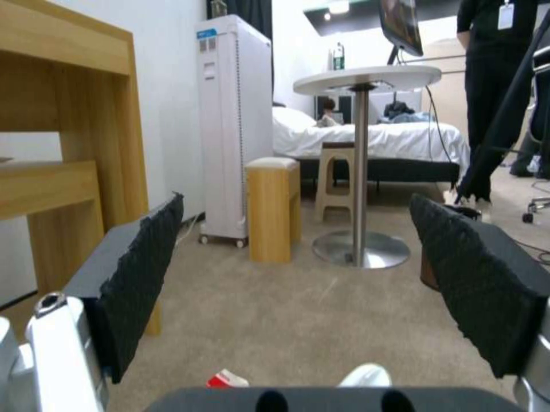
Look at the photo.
[request] which one closer to camera, the point at 415,304 or the point at 440,133?
[reply] the point at 415,304
[request] please estimate depth for the point at 214,227
Round it.
[reply] about 6ft
[request] Find the depth of the point at 391,20. Round it.
[reply] about 4ft
[request] Am I right that the point at 498,51 is closer to the camera than the point at 502,298, or not?
[reply] no
[request] Tell me if the point at 526,335 is beyond 0.1ft from the camera.
[reply] yes
